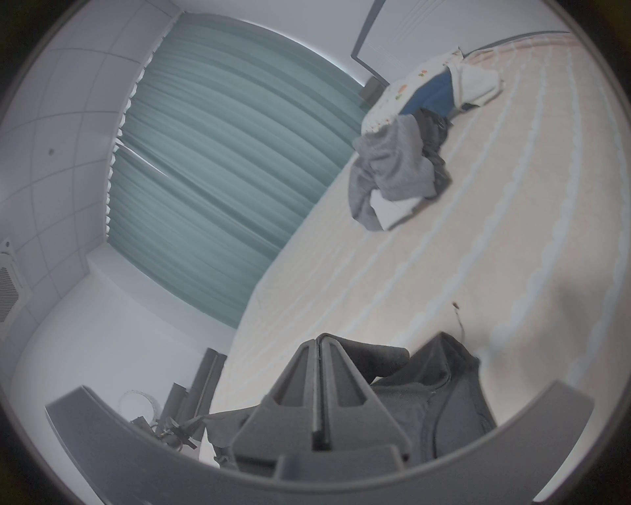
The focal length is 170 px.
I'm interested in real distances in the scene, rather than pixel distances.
Pixel [409, 308] and pixel [238, 132] sit about 167.8 cm from each other.
From where the picture was taken, pixel [238, 132] is about 119.6 cm away.
Pixel [259, 340] lies at roughly 60.7 cm from the camera.
Between pixel [288, 355] and pixel [279, 115], the more distant from the lens is pixel [279, 115].
In the real scene, pixel [430, 139] and pixel [288, 355] are separated by 58.8 cm, point to point.
Between pixel [409, 308] and pixel [430, 139], the one closer to the camera is pixel [409, 308].
The estimated depth of pixel [344, 263] from the camera is 39.7 cm.
